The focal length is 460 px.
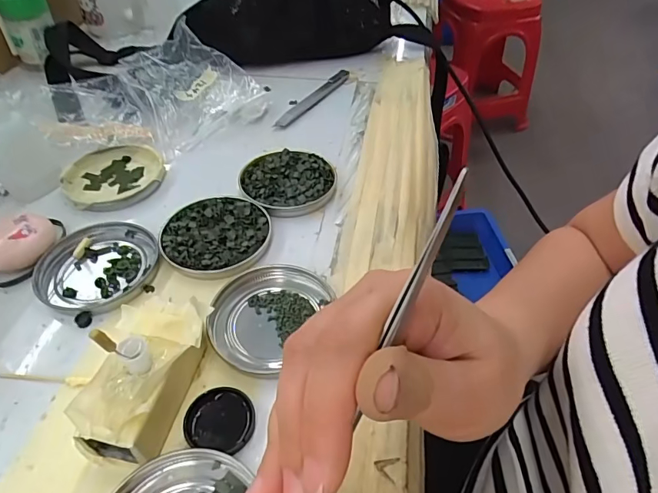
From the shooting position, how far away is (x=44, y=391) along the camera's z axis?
257 millimetres

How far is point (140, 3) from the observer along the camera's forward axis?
59.0 centimetres

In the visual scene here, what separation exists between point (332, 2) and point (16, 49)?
14.50 inches

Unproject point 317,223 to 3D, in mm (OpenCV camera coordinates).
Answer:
(-9, -18, 355)

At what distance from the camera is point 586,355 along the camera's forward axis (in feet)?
0.682

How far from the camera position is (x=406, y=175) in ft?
1.261

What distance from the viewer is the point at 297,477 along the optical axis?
0.469 feet

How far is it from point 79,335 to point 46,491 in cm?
9.0

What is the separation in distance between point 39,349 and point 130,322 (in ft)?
0.242

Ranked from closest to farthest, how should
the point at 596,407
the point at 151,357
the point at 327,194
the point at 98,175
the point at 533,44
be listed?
1. the point at 596,407
2. the point at 151,357
3. the point at 327,194
4. the point at 98,175
5. the point at 533,44

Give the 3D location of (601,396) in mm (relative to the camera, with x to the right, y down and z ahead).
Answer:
(116, 64, 195)

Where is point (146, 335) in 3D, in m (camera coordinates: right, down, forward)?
(-0.097, 0.048, 0.244)

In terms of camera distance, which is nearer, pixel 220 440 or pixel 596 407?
pixel 596 407

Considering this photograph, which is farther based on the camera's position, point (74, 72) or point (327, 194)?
point (74, 72)

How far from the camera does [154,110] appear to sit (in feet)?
1.420

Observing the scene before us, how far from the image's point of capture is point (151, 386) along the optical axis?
0.728ft

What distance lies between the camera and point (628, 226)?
0.915 ft

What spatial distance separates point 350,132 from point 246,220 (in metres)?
0.160

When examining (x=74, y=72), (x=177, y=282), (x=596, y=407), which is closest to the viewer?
(x=596, y=407)

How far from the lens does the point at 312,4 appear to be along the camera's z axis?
1.704 feet

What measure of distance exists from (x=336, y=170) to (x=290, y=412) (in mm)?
273

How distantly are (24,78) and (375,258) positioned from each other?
18.89 inches

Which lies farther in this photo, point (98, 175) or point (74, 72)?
point (74, 72)
